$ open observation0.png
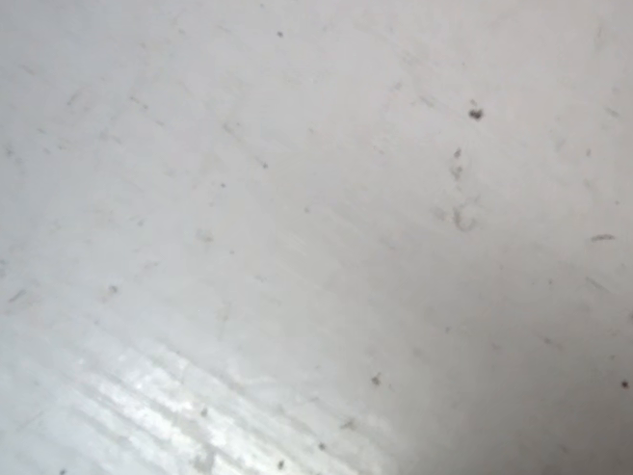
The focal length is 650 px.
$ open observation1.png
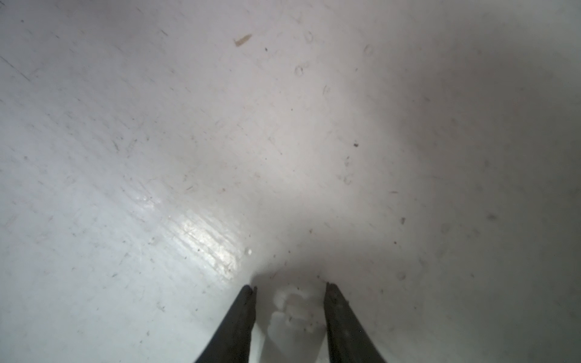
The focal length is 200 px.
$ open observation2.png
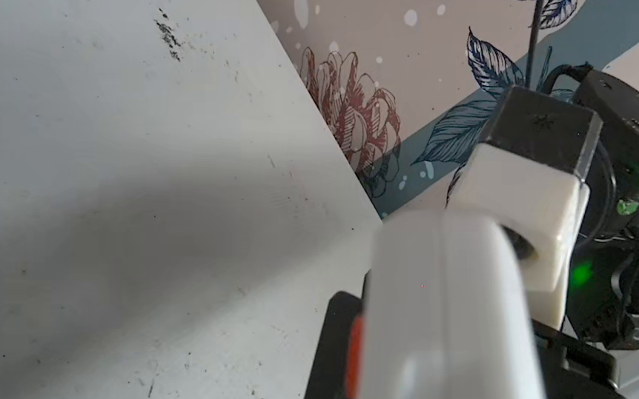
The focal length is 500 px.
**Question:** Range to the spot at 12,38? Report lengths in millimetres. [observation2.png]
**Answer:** About 404 mm

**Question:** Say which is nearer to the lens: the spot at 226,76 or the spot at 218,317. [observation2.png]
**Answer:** The spot at 218,317

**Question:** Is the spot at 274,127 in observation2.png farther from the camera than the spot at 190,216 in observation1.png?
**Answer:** Yes

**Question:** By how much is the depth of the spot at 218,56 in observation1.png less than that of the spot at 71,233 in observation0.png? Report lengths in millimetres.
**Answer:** 31 mm

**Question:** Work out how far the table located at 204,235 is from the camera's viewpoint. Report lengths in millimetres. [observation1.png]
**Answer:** About 95 mm

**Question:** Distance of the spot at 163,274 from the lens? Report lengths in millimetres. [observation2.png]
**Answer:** About 399 mm

